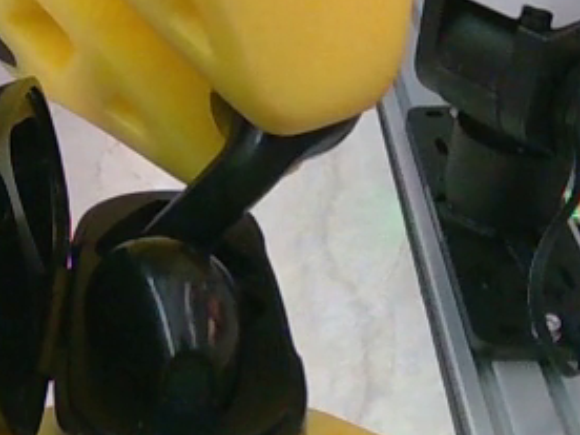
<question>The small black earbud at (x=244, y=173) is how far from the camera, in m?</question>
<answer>0.079</answer>
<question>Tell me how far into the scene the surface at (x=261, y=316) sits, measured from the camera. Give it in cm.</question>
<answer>7.7</answer>
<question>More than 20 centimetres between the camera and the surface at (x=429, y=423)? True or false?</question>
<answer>True</answer>
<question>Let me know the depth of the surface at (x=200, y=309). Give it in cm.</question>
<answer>6.3</answer>
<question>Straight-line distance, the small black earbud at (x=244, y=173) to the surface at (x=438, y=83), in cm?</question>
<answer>34.3</answer>
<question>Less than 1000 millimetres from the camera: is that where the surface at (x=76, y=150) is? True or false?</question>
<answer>True</answer>
